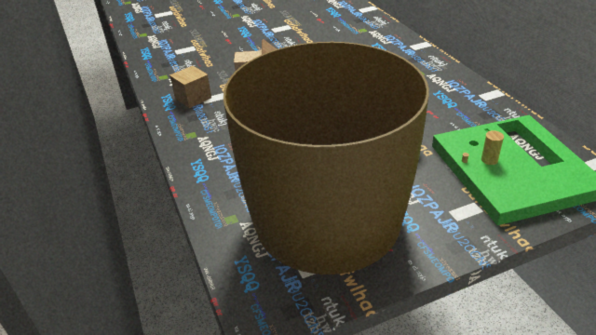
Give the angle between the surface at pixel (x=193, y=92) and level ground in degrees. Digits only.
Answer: 90
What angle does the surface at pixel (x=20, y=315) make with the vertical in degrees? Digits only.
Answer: 0
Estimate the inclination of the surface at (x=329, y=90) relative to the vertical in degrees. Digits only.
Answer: 3
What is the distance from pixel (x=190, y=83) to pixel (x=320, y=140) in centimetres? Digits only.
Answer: 31.8
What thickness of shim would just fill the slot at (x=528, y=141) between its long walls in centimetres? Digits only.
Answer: 4.0
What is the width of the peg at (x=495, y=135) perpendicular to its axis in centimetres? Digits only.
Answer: 2.5
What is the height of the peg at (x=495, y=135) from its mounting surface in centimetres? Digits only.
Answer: 4.5
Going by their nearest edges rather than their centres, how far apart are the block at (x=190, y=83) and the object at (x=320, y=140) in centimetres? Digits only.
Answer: 28.8
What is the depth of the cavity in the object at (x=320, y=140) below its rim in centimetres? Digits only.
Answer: 21.3
